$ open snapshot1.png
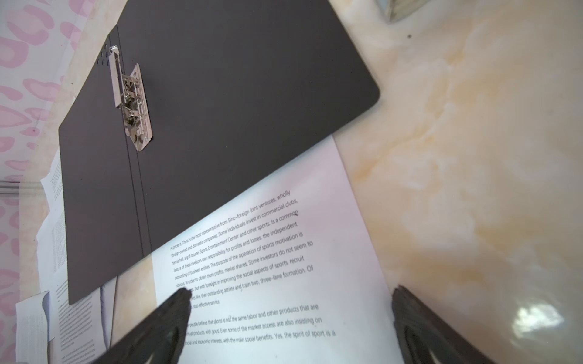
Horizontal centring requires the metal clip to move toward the right.
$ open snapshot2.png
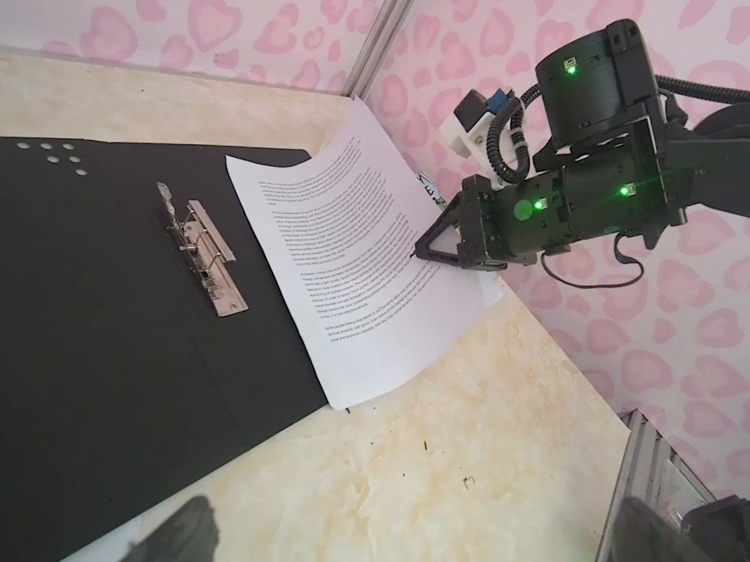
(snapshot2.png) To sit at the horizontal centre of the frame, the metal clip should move right.
